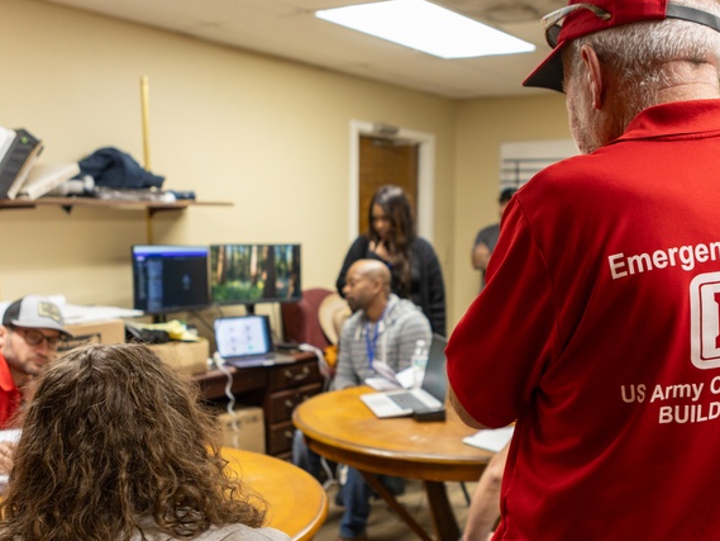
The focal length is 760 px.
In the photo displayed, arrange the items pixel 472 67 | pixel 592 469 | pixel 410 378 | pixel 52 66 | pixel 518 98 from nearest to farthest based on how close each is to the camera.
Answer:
pixel 592 469
pixel 410 378
pixel 52 66
pixel 472 67
pixel 518 98

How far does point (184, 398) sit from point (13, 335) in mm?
1428

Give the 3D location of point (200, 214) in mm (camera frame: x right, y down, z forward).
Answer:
(-918, -319, 4567)

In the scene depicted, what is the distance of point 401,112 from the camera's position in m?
6.05

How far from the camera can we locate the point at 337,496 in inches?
156

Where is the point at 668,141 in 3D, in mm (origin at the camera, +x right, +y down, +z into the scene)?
(332, -139, 804)

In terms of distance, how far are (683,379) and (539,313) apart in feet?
0.53

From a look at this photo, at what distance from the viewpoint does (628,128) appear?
0.86 metres

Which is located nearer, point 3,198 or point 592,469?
point 592,469

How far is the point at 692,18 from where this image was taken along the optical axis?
0.86 meters

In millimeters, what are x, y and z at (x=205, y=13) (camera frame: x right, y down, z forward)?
(-746, -1254, 3889)

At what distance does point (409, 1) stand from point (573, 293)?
10.1 feet

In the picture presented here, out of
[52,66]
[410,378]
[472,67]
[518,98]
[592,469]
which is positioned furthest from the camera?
[518,98]

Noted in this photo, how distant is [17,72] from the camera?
3.64m

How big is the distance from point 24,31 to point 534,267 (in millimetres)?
3501

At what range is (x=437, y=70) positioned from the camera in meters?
5.23

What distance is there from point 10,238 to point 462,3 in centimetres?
234

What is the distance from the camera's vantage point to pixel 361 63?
201 inches

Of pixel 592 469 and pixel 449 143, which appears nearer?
pixel 592 469

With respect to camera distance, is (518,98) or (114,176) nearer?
(114,176)

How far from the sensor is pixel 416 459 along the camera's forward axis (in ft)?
7.55

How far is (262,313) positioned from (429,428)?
2476mm

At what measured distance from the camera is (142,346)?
1.30 metres
